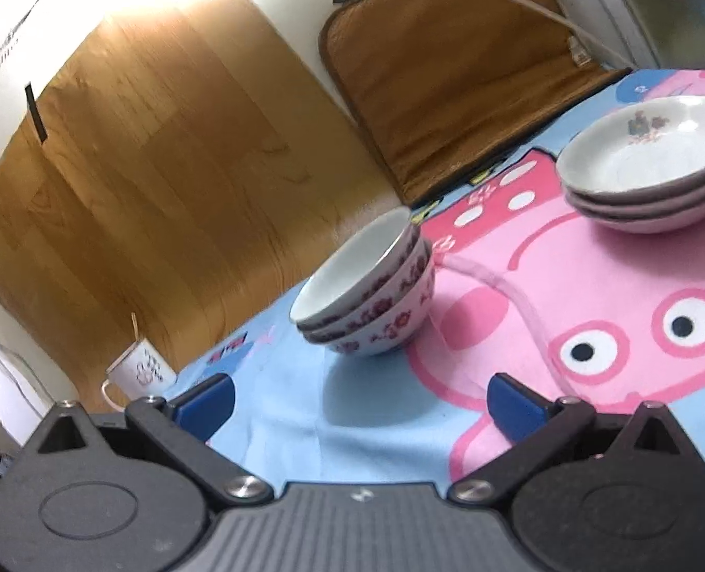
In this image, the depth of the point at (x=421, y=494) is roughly 5.5 cm.
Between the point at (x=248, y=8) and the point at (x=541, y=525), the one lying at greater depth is the point at (x=248, y=8).
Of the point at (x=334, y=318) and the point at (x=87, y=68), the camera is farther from the point at (x=87, y=68).
